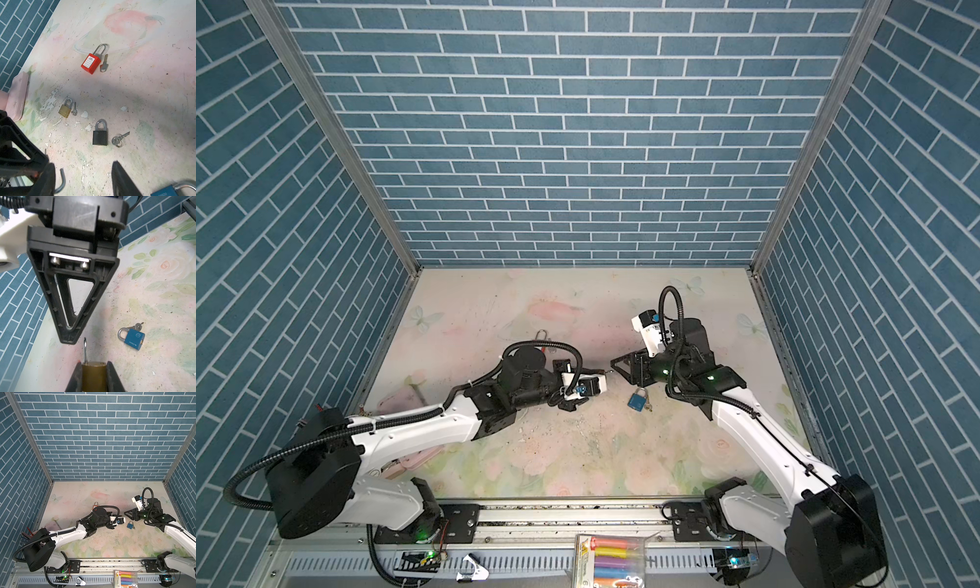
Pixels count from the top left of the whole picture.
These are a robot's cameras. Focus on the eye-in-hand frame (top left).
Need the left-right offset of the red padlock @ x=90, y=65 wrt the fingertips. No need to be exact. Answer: Best guess: 0.03 metres right.
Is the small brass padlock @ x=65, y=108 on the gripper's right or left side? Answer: left
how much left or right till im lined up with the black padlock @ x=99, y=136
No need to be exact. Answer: 0.04 metres right, roughly.
